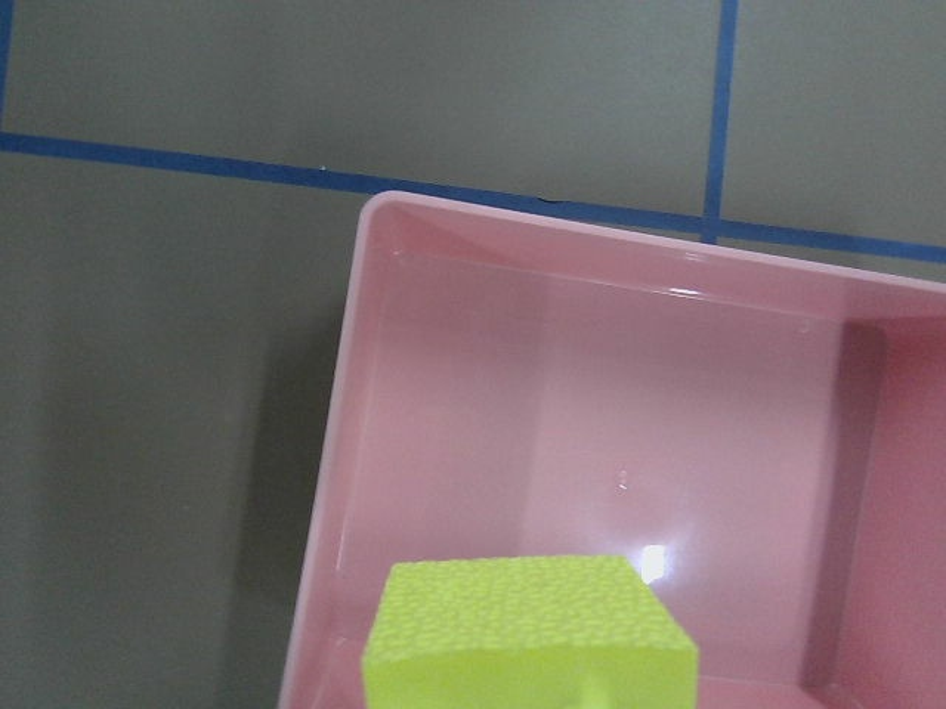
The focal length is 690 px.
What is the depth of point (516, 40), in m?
0.383
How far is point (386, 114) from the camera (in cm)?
37.8
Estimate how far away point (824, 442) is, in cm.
40.1
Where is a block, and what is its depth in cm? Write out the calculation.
Location: (589, 660)
Opposite edges: (371, 632), (683, 632)
Span in the image = 683 - 371 = 312 px
Actual span ≈ 9.0 cm
Depth = focal length * actual span / span in the image = 690 * 9.0 / 312 = 19.9 cm
